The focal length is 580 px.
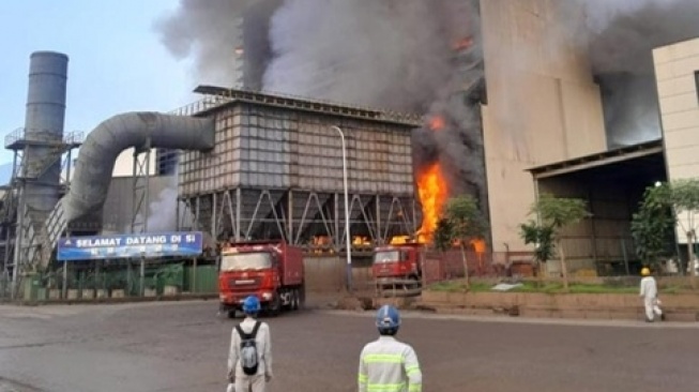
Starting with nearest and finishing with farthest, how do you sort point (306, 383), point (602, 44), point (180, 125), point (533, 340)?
point (306, 383) < point (533, 340) < point (180, 125) < point (602, 44)

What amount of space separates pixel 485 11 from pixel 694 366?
142ft

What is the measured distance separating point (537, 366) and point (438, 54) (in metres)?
43.9

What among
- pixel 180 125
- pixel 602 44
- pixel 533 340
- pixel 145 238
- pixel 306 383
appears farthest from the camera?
pixel 602 44

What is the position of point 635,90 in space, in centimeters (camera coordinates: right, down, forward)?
(2730, -1007, 5503)

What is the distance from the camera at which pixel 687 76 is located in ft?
95.3

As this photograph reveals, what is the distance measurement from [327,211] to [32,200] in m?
24.0

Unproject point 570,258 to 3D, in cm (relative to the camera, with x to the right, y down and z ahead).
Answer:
(1494, 424, 3903)

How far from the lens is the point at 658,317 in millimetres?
16672

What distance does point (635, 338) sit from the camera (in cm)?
1280

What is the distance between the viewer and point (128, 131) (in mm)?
39969

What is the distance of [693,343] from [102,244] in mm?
33498

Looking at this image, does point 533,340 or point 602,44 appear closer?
point 533,340

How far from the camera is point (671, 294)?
17.6 meters

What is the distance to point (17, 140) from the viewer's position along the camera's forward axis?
155 feet

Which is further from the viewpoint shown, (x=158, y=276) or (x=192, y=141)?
(x=192, y=141)

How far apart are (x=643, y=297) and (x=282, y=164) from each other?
31.3 metres

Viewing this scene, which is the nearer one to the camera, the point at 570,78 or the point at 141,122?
the point at 141,122

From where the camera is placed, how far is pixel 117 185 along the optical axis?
54.8m

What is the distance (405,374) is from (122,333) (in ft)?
51.3

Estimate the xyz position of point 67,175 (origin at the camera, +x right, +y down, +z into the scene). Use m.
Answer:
(-23.97, -1.78, 49.06)

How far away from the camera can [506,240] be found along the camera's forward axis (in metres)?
45.2

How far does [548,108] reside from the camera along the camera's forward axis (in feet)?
170
